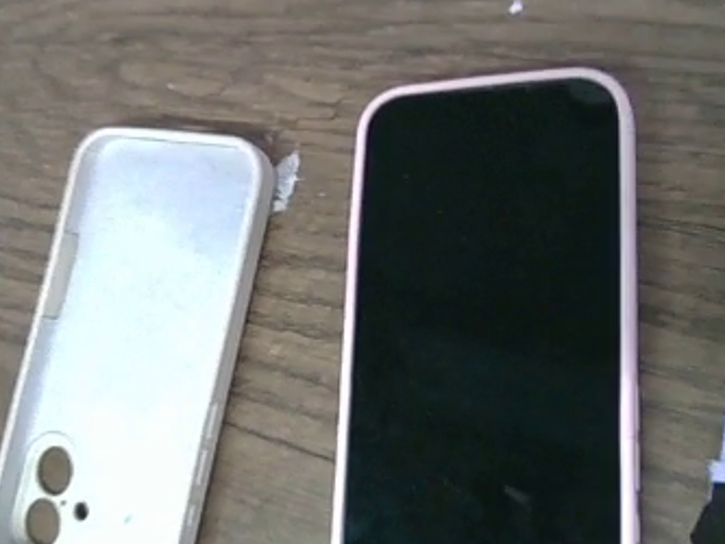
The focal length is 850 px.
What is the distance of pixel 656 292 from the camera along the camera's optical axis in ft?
0.730

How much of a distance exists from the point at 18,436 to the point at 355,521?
0.127 metres

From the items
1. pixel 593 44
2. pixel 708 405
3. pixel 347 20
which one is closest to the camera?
pixel 708 405

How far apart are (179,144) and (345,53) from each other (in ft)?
0.208

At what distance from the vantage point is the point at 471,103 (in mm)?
239

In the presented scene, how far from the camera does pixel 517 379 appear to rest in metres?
0.220

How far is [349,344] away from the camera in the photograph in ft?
0.781

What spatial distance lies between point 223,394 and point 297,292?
39 millimetres

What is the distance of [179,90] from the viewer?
0.292 metres

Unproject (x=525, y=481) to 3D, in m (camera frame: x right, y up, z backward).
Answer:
(0.040, -0.051, -0.215)

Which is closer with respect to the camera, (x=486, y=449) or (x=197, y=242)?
(x=486, y=449)

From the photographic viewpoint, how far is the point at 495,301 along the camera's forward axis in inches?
8.90

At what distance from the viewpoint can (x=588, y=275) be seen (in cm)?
21.9

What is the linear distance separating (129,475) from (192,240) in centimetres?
7.7

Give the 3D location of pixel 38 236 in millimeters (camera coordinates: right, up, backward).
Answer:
(-120, 13, -304)

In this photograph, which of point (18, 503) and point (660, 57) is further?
point (18, 503)

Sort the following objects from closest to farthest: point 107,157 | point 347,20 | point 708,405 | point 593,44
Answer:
point 708,405 → point 593,44 → point 347,20 → point 107,157

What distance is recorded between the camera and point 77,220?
29.1 centimetres

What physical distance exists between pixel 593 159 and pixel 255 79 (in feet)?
0.382

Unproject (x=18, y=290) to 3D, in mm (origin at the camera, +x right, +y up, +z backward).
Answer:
(-126, -7, -303)

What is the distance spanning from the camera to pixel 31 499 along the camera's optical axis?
281mm

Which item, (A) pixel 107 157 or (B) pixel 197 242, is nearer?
(B) pixel 197 242
